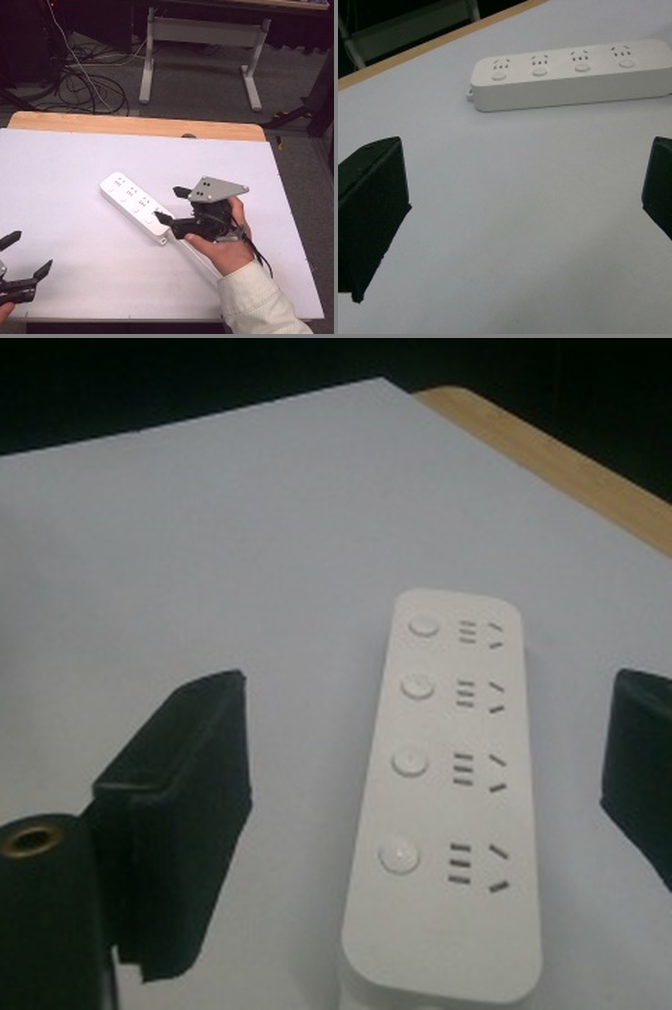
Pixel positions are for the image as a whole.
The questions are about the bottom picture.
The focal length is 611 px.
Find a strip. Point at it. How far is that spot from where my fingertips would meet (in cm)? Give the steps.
Where the fingertips would meet: at (407, 709), depth ≈ 11.2 cm
Strip: at (452, 813), depth ≈ 23.6 cm
Forward = object depth − fingertip depth = 23.6 − 11.2 = 12.4 cm
Right of the fingertips ≈ 2.7 cm
Down from the fingertips ≈ 4.7 cm
Straight-line distance = √(forward² + right² + down²) = √(12.4² + 2.7² + 4.7²) = 13.5 cm
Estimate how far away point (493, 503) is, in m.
0.461
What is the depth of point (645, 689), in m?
0.093
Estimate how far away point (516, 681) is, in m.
0.288
